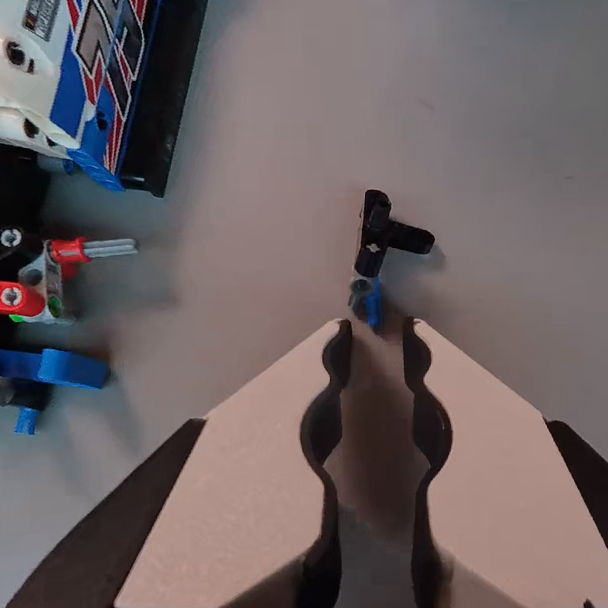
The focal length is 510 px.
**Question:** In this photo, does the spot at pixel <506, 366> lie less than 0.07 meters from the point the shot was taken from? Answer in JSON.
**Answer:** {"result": false}

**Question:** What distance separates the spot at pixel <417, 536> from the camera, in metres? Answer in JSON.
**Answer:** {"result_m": 0.079}

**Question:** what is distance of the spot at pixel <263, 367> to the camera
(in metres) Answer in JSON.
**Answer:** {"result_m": 0.158}

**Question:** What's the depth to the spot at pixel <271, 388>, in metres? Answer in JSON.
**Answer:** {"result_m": 0.104}

